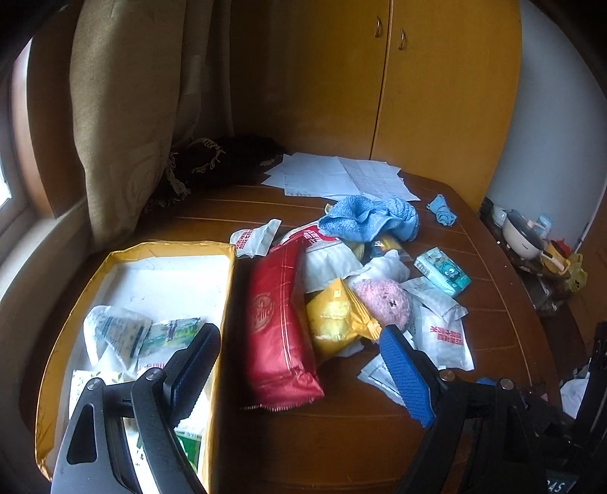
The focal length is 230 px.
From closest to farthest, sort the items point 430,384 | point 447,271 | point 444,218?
point 430,384 → point 447,271 → point 444,218

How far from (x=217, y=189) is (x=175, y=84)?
0.23m

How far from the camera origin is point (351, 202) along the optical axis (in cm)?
30.1

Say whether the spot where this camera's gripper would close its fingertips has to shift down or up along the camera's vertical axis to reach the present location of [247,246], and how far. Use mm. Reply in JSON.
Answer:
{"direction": "up", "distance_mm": 54}

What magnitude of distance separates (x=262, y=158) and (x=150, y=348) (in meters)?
0.51

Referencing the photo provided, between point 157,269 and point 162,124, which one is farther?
point 162,124

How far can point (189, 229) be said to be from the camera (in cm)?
33.2

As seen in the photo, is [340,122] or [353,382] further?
[340,122]

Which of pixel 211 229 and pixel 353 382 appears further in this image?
pixel 211 229

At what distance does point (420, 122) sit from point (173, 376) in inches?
28.07

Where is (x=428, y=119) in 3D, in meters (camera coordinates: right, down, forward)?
(0.354, -0.394, 0.484)

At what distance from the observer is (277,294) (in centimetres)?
18.6

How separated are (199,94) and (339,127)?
0.37 meters

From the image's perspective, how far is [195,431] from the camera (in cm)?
12.8

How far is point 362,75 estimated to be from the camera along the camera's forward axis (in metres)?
0.44

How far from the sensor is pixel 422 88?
1.398 feet

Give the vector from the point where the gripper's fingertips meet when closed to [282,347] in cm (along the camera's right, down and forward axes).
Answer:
(-1.1, 2.4, 2.2)

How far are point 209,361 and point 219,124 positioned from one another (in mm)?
646

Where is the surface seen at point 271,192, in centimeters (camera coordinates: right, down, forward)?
(-5.4, -13.1, 42.9)

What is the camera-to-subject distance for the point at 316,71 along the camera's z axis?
0.45 metres

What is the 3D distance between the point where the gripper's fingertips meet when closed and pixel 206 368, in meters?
0.06

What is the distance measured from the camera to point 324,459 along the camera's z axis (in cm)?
13.4

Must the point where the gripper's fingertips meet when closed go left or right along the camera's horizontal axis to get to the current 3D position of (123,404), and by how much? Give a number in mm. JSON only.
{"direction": "left", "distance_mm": 62}

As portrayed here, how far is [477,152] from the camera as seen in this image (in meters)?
0.51

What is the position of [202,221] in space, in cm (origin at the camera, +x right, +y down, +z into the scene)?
(-15.6, -6.4, 34.8)

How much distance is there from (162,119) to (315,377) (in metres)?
0.42

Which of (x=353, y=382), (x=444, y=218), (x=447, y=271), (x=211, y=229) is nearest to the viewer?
(x=353, y=382)
